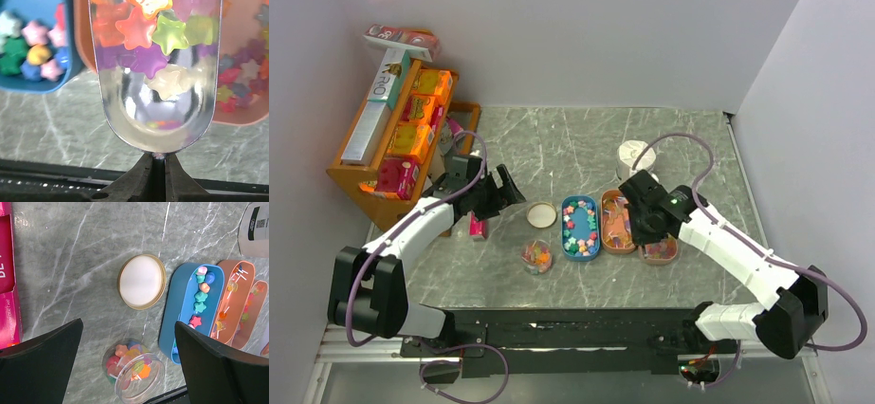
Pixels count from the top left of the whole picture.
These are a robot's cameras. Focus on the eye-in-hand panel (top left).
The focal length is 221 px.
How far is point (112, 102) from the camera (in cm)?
10.8
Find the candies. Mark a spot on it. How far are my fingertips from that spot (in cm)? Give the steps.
Where the fingertips would meet: at (159, 156), depth: about 14.9 cm
Candies: at (169, 31), depth: about 9.5 cm
Forward = object depth - fingertip depth = 9.5 - 14.9 = -5.4 cm
Right of the fingertips: about 0.6 cm
Down from the fingertips: about -6.0 cm
Total distance = sqrt(forward^2 + right^2 + down^2) = sqrt((-5.4)^2 + 0.6^2 + (-6.0)^2) = 8.1 cm
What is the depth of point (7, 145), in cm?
29.8
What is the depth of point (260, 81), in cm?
23.9
